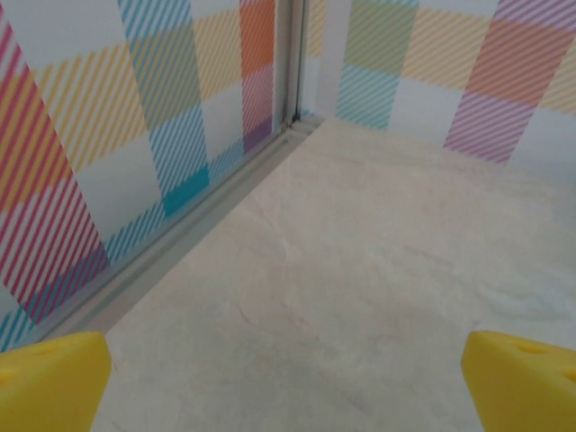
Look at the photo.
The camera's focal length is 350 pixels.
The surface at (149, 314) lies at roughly 0.286 meters from the camera.
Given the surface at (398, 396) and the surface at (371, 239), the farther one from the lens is the surface at (371, 239).
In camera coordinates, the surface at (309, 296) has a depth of 0.307 meters.
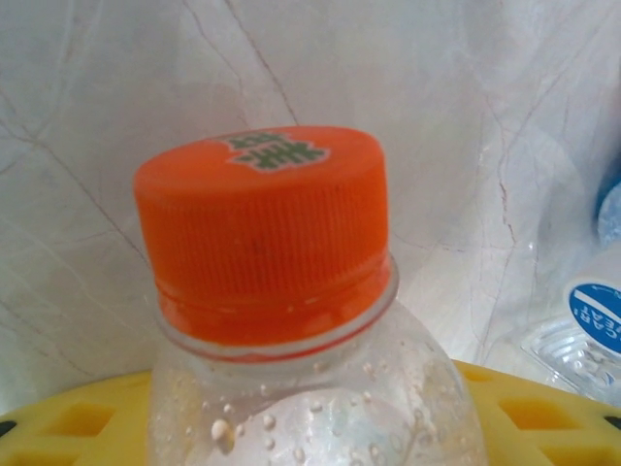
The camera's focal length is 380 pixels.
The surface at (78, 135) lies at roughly 0.055 meters from the camera.
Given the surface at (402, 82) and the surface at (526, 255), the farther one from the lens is the surface at (526, 255).
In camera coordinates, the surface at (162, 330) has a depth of 0.070 meters.
